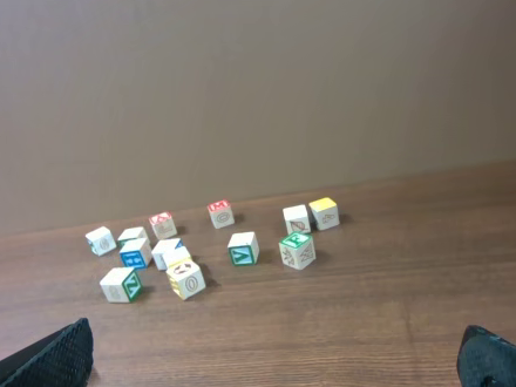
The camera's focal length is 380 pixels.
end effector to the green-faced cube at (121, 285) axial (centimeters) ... 28.3
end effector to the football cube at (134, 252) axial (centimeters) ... 35.7
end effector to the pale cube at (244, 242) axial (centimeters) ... 33.2
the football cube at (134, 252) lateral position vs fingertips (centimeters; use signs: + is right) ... -18.9
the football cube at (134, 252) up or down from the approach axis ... down
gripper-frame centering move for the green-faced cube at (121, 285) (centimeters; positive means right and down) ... -17.8, 19.3
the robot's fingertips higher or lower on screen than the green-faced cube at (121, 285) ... lower
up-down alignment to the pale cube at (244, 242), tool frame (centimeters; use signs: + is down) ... 16.3
